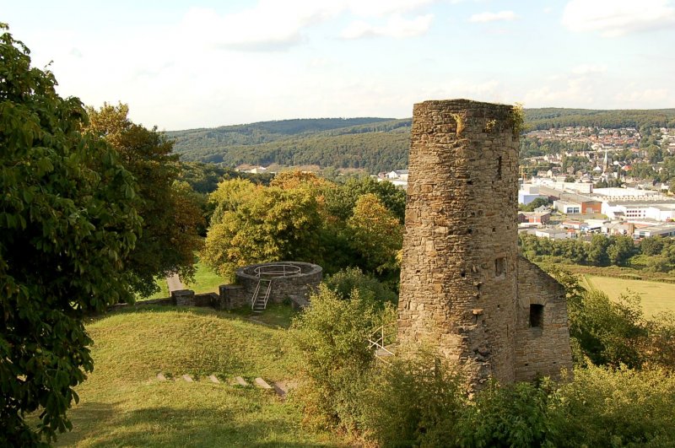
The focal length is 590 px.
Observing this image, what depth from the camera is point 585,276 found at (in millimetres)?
52375

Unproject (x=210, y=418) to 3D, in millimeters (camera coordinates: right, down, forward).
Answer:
(-2678, 4110, 12453)

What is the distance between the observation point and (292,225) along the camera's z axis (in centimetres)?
3098

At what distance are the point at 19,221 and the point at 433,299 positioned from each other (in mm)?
7152

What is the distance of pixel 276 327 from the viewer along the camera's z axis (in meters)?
21.4

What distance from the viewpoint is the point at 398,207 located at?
45406mm

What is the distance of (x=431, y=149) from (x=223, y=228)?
22333mm

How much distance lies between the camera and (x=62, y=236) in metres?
7.08

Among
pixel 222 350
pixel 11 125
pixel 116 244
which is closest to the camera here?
pixel 11 125

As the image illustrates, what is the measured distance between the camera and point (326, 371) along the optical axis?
1277 cm

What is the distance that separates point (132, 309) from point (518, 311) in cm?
1483

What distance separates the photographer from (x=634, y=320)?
19.8m

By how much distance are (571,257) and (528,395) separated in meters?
61.4

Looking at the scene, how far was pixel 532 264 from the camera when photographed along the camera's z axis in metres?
13.0

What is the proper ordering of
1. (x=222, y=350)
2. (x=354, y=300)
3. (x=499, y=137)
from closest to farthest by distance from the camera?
(x=499, y=137), (x=354, y=300), (x=222, y=350)

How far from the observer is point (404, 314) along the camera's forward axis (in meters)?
11.5

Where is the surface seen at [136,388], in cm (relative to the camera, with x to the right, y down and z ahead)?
(-499, 408, 1464)

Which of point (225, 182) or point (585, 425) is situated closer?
point (585, 425)

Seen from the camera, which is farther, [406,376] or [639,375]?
[639,375]

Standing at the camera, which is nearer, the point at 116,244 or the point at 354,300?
the point at 116,244

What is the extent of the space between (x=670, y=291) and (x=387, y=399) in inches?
1660

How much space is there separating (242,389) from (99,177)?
330 inches

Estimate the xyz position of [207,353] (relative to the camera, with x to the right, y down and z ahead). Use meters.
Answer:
(-3.80, 3.81, 17.31)
